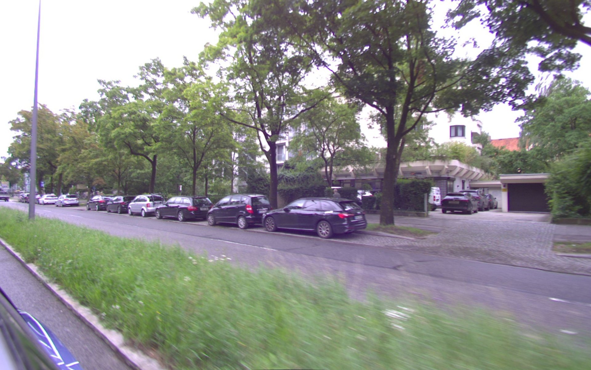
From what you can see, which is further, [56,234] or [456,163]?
[456,163]

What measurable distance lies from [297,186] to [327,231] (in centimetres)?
1405

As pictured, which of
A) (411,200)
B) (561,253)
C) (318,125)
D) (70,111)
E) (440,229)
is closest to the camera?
(561,253)

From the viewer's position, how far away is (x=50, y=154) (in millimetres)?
47903

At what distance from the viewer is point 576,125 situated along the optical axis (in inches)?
1479

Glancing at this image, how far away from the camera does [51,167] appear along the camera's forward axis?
54.5m

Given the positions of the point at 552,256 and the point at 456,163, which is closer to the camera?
the point at 552,256

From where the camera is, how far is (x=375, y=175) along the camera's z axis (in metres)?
30.4

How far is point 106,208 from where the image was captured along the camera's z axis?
26.4 meters

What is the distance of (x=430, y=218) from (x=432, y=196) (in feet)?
6.14

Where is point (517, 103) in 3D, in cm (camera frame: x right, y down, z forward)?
(938, -321, 1269)

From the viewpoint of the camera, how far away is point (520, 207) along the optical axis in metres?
23.5

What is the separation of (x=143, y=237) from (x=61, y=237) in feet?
11.4

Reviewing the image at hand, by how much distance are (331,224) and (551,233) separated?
27.3ft

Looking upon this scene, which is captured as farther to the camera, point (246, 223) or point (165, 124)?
point (165, 124)

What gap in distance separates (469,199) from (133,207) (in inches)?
921

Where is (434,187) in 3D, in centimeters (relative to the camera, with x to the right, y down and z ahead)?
(877, 19, 1871)

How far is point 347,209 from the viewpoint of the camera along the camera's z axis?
1083cm

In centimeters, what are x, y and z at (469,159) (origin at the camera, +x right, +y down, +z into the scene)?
(1757, -237, 3026)

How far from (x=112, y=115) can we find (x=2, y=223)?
15.5m

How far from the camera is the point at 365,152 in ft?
79.6

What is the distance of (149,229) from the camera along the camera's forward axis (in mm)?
13737

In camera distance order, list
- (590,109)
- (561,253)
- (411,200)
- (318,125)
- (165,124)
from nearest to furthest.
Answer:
(561,253) < (411,200) < (165,124) < (318,125) < (590,109)
